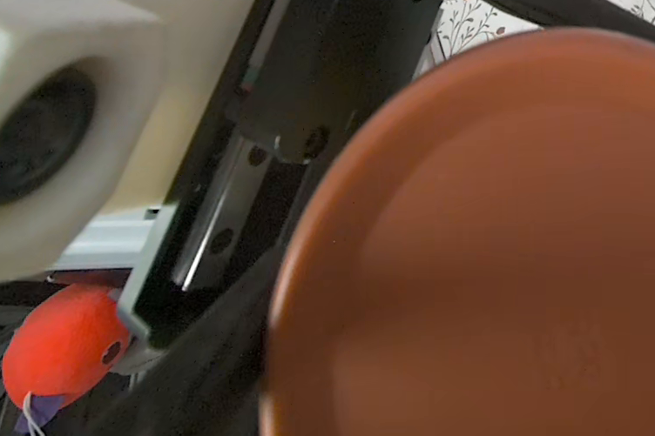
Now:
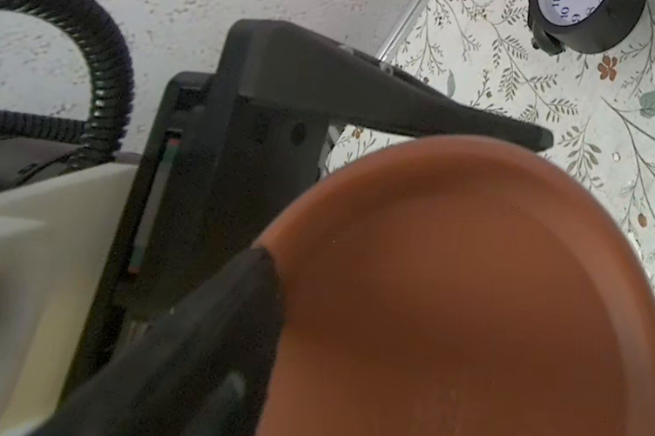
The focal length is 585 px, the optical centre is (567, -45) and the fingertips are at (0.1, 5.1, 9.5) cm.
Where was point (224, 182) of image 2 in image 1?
[342, 20]
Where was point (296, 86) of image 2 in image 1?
out of view
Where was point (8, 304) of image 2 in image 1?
[117, 93]
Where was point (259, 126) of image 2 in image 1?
out of view
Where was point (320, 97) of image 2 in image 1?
out of view
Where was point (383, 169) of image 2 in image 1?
[531, 53]
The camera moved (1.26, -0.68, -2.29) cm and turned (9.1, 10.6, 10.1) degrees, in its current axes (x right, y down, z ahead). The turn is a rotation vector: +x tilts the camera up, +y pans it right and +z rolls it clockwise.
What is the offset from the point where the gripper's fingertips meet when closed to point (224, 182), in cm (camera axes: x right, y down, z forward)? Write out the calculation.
In image 1: (342, 20)
Lens distortion: small
Without the rotation = (342, 20) rotated by (-9.1, -10.6, -10.1) degrees = (221, 182)
Shift in x = 221 - 224 = -3 px, too small to triangulate
Depth ≈ 14.3 cm
Right of the camera ≈ -8.4 cm
Down from the camera ≈ 5.2 cm
Offset = (right, down, depth) - fingertips = (-8.4, 5.2, 14.3) - (0.1, 5.1, 9.5) = (-8.5, 0.1, 4.8) cm
Is that point where the fingertips would close? no
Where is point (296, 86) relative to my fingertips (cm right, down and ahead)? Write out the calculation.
In image 1: out of view, so can't triangulate
Depth ≈ 15.0 cm
Right of the camera ≈ -7.0 cm
Down from the camera ≈ 3.1 cm
Offset = (right, down, depth) - fingertips = (-7.0, 3.1, 15.0) - (0.1, 5.1, 9.5) = (-7.1, -2.0, 5.5) cm
Is that point where the fingertips would close? no
